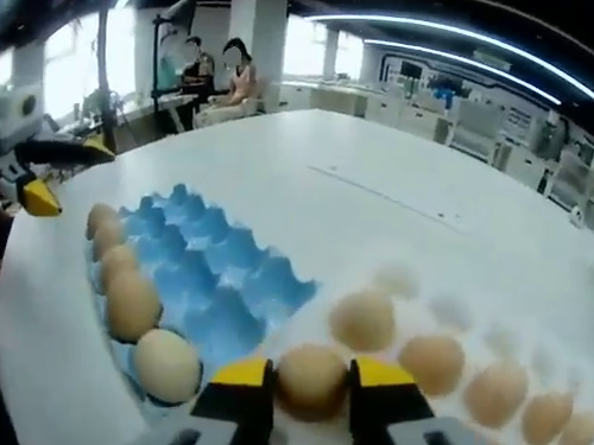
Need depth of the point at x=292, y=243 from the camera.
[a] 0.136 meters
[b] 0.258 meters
[b] 0.258 meters

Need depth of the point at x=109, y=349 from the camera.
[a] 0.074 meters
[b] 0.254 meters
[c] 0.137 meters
[c] 0.137 meters

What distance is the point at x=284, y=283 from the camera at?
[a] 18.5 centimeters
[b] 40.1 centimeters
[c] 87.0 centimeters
[a] 18.5 centimeters

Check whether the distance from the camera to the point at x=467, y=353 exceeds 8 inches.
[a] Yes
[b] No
[b] No

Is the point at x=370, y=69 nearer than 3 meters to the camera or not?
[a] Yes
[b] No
[b] No

